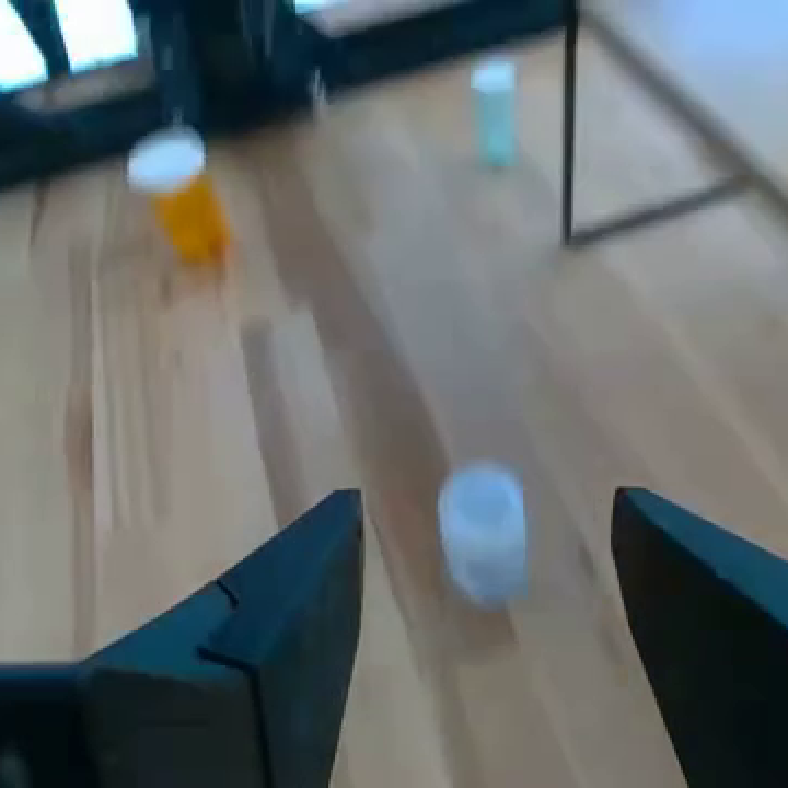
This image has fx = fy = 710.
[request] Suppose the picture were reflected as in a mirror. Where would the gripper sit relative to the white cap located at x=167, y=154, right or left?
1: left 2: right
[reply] 1
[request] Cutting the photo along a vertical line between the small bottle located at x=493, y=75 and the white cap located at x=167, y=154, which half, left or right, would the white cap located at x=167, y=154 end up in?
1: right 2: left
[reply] 2
